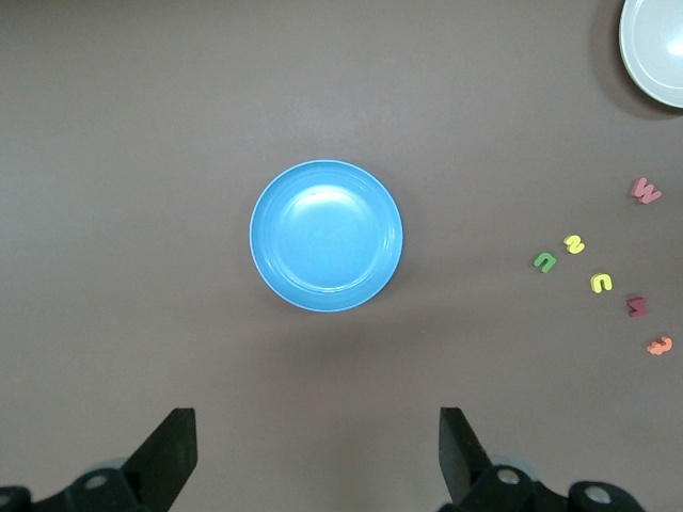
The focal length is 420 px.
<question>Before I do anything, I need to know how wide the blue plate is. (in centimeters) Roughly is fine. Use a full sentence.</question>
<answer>Width-wise, the blue plate comes in at 20 centimetres.</answer>
